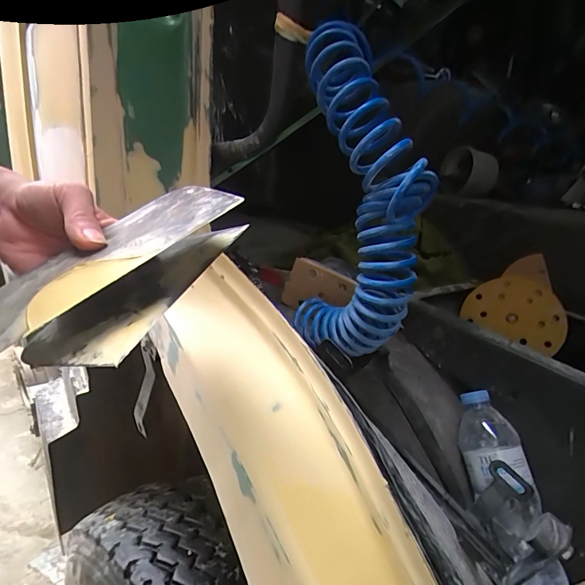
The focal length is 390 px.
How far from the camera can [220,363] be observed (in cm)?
38.2

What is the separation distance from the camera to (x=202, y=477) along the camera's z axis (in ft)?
4.56

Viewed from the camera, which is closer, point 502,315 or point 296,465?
point 296,465

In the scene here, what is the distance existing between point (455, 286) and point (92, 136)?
56.0 centimetres

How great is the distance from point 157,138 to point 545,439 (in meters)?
0.57

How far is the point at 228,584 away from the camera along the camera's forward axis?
30.64 inches

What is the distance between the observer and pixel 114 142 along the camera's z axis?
428mm

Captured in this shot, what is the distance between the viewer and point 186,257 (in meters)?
0.29

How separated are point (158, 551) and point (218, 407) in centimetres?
68.1

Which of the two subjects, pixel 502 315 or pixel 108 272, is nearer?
pixel 108 272

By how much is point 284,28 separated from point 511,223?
527mm

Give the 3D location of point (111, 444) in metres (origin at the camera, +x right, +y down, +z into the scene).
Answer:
(-0.629, 0.528, 1.363)

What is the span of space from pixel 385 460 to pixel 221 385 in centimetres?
15.7

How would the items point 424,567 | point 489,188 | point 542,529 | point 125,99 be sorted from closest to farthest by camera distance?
point 424,567, point 542,529, point 125,99, point 489,188

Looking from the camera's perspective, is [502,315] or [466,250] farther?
[466,250]

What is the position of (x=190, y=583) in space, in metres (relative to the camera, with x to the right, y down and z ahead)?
(-0.200, 0.573, 0.774)

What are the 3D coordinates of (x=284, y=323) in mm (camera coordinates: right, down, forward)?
(-8, 30, 382)

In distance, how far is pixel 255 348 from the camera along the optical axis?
399 millimetres

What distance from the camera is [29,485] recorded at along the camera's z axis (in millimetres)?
2031

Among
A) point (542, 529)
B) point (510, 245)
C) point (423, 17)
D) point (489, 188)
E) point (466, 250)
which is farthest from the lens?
point (423, 17)

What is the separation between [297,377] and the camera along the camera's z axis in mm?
370

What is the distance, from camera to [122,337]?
0.22 meters

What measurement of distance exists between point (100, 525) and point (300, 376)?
34.28 inches
